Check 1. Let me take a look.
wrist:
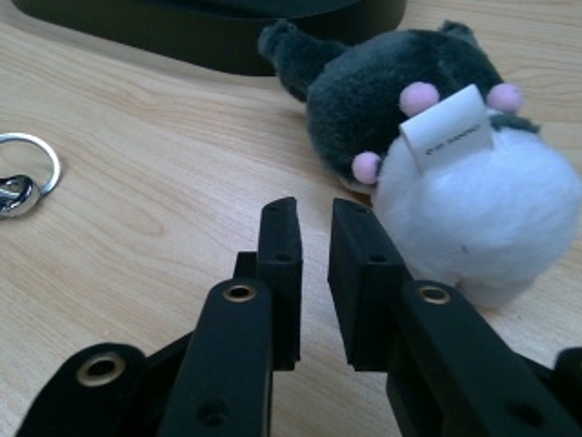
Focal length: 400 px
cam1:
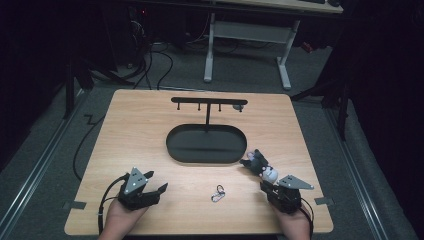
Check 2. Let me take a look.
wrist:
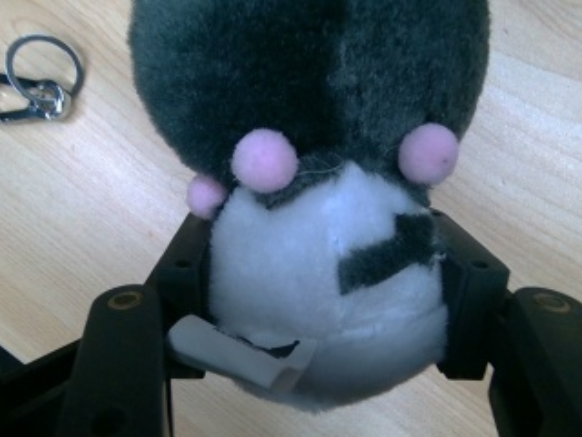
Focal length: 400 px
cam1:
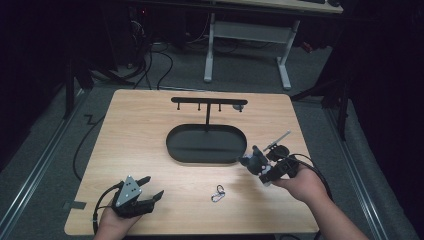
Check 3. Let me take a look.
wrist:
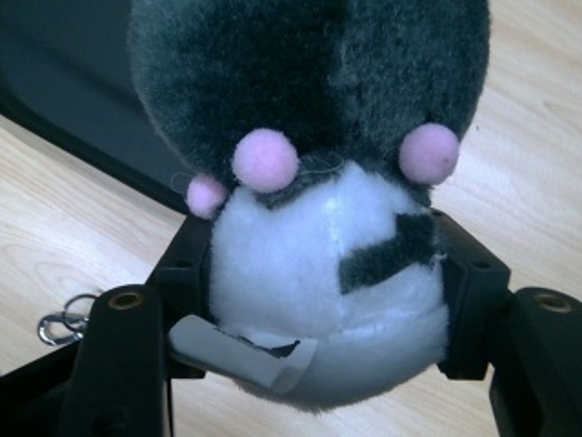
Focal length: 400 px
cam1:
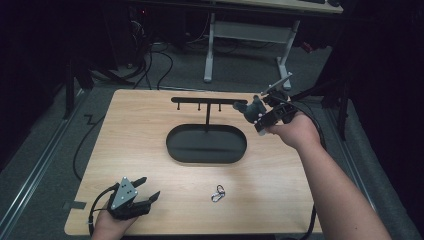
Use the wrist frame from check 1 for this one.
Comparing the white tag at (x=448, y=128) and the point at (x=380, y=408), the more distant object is the point at (x=380, y=408).
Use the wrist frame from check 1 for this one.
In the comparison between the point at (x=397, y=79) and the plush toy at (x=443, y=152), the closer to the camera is the plush toy at (x=443, y=152).
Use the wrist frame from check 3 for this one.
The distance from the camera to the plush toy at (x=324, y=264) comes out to 0.069 m.
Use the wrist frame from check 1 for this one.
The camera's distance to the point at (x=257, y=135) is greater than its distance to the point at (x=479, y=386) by 0.129 m.
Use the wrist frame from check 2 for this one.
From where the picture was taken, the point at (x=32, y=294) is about 0.191 m away.
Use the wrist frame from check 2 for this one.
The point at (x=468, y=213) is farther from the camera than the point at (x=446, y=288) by 0.095 m.
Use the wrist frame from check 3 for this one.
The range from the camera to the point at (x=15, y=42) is 0.301 m.
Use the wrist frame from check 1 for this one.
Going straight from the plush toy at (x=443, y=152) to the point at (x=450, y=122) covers 0.007 m.
